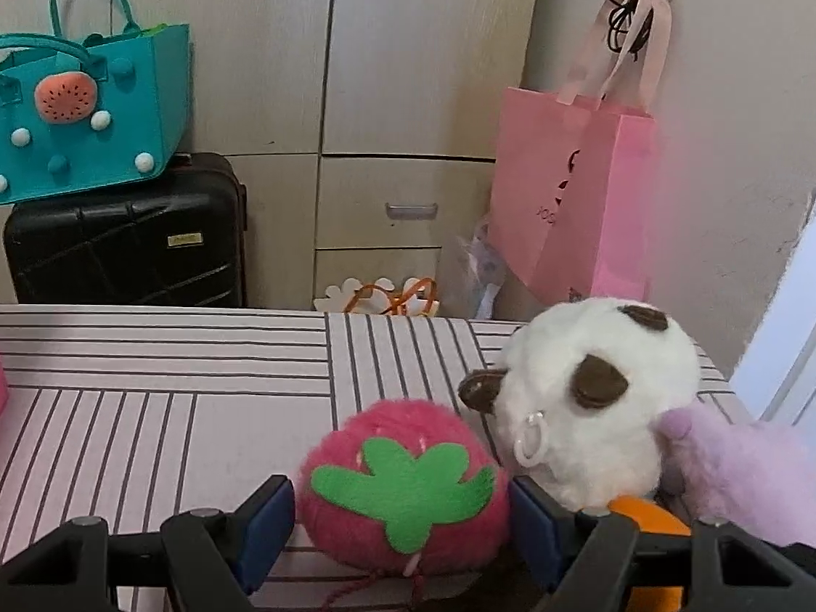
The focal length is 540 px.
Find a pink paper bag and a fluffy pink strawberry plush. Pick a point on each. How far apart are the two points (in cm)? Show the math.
Pink paper bag: pixel (583, 227), depth ≈ 57.1 cm
Fluffy pink strawberry plush: pixel (401, 493), depth ≈ 13.3 cm
Offset in the image plane ≈ 27.9 cm
Depth offset = 57.1 − 13.3 = 43.8 cm
Straight-line distance = √(offset in the image plane² + depth offset²) = √(27.9² + 43.8²) = 51.9 cm
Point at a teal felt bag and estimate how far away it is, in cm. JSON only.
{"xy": [62, 116], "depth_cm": 52.6}
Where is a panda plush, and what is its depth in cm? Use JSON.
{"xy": [575, 394], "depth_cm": 15.3}
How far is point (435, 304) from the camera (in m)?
1.05
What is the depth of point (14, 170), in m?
0.57
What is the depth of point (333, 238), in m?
0.99
